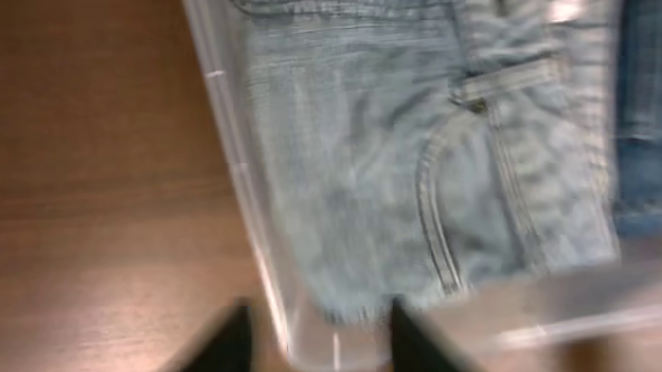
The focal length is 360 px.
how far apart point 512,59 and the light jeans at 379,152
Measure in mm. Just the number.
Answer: 82
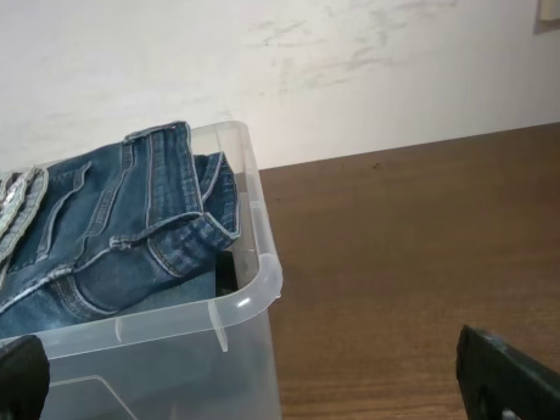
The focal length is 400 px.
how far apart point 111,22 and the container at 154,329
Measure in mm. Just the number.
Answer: 507
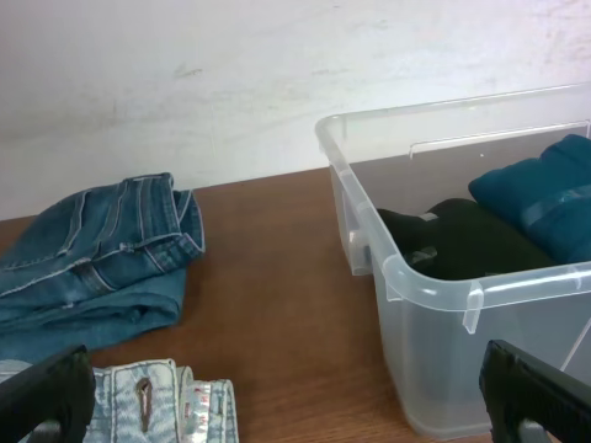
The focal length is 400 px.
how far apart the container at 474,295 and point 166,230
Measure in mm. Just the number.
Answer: 308
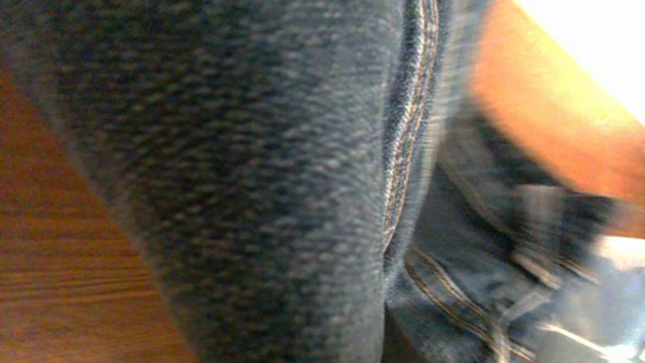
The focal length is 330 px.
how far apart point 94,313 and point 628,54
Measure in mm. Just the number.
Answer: 570
